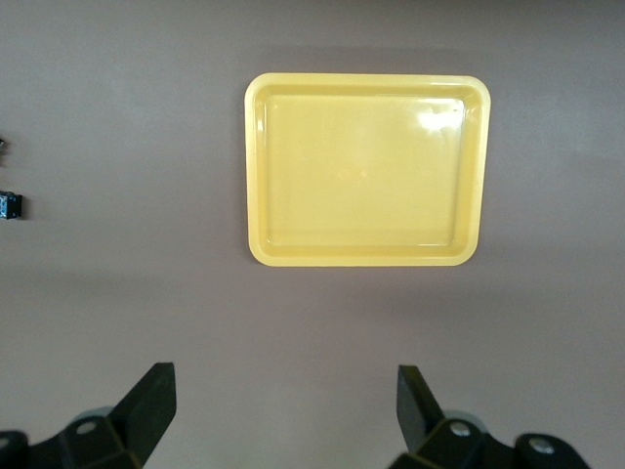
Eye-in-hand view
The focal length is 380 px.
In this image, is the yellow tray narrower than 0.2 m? No.
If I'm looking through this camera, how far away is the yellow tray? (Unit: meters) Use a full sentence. The yellow tray lies at roughly 0.549 m from the camera.
